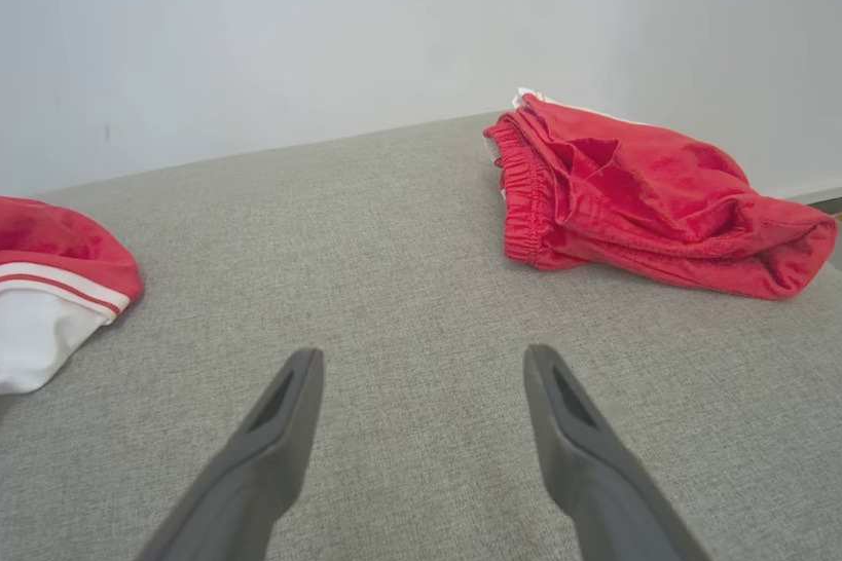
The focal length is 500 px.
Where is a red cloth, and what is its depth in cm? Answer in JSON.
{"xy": [629, 198], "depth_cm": 23.8}
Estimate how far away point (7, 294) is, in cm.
21.5
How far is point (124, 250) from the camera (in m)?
0.260
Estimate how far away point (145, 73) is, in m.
0.491
